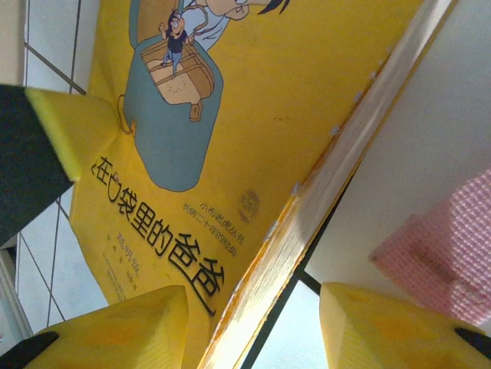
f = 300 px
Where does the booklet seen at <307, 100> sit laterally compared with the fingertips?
Right: 1.3 cm.
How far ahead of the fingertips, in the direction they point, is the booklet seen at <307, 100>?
Approximately 0.9 cm.
